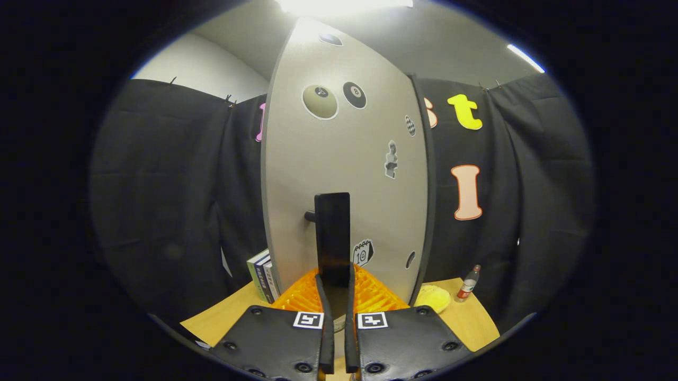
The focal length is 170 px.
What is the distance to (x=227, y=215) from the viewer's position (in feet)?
1.64

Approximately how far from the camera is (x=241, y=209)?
0.50 meters

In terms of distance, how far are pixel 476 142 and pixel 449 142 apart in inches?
3.35

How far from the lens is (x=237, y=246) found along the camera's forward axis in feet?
1.63

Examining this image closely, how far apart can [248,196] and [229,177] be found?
115 millimetres

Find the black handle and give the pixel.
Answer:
(332,238)

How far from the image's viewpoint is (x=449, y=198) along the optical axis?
0.39 meters

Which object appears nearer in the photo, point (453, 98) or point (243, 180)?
point (453, 98)

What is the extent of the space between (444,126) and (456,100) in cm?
11.1

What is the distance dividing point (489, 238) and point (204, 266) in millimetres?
878

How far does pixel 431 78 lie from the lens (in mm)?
321

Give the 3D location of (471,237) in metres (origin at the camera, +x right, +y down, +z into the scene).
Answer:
(0.353, 0.127, 0.374)

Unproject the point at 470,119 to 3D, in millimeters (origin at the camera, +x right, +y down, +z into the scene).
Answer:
(340, -240, 324)

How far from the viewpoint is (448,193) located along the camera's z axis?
0.39 m

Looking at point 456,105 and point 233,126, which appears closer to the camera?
point 456,105

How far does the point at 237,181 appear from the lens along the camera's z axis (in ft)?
1.63

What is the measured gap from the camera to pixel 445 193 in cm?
38.8

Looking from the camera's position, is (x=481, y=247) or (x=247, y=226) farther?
(x=247, y=226)

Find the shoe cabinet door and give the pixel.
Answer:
(344,174)
